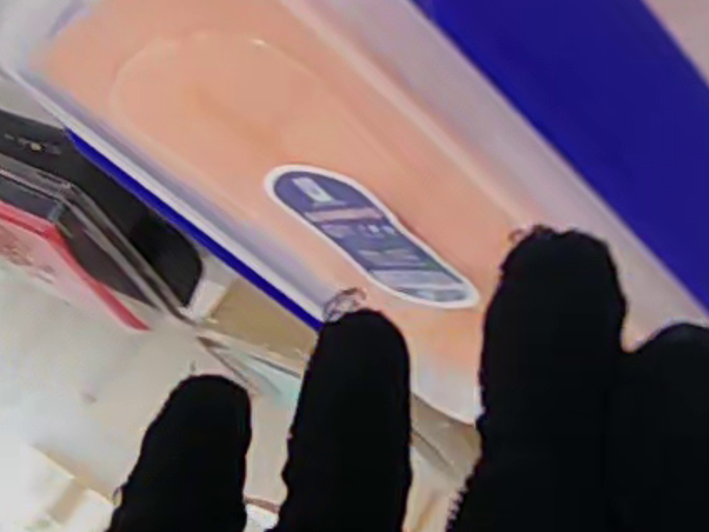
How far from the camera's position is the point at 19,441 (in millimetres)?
777

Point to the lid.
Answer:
(316, 174)

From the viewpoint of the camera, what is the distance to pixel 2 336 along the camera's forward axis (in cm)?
85.4

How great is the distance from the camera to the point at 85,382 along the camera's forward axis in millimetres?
798

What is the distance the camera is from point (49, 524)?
0.720 meters
